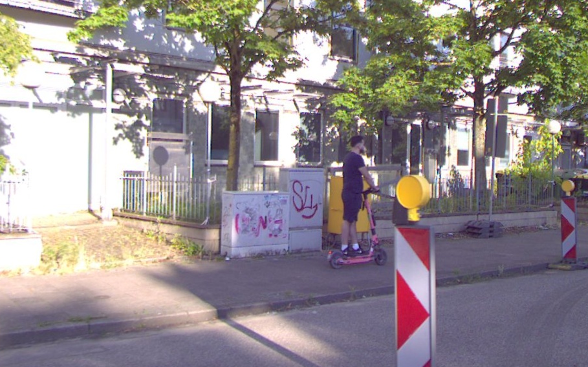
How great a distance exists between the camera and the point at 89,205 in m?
14.4

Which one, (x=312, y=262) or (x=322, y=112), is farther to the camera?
(x=322, y=112)

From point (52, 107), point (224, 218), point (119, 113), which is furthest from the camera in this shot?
point (119, 113)

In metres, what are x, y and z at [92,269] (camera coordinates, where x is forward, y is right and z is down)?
(8.72, -2.72, 1.12)

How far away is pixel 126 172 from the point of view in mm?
14938

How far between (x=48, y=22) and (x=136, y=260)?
675 cm

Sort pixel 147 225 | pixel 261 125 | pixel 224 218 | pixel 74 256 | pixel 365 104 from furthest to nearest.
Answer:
pixel 261 125 → pixel 365 104 → pixel 147 225 → pixel 224 218 → pixel 74 256

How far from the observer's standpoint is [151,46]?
1527cm

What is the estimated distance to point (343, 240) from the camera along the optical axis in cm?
971

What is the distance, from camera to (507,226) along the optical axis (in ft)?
50.0

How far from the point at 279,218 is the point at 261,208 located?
1.27 feet

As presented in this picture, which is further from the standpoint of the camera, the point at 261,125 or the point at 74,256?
the point at 261,125

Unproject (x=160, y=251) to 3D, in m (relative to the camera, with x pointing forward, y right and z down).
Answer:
(10.18, -2.10, 1.03)

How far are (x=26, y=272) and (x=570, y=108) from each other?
89.1 feet

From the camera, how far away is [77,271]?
333 inches

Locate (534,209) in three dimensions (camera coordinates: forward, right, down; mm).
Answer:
(16107, 6070, 629)

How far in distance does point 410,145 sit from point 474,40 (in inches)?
231

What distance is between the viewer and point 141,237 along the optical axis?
11.2 metres

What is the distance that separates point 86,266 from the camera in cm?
888

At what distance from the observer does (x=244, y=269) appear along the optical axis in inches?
352

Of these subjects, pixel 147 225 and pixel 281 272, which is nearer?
pixel 281 272

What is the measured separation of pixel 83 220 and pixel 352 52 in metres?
10.7

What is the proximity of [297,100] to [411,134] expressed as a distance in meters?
5.49
